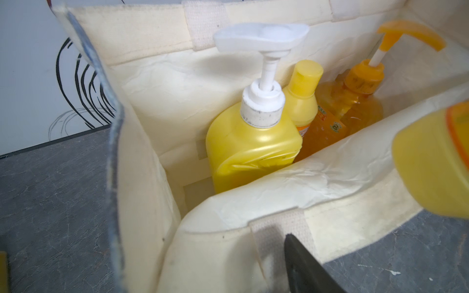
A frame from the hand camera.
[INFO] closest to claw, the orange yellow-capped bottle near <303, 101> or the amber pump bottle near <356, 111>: the orange yellow-capped bottle
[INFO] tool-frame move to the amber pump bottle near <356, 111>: right: 16.4 cm / up: 3.0 cm / forward: 15.3 cm
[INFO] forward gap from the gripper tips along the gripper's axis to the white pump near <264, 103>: 6.2 cm
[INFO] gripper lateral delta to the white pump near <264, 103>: right: 2.3 cm
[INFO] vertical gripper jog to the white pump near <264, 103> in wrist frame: up: 6.0 cm
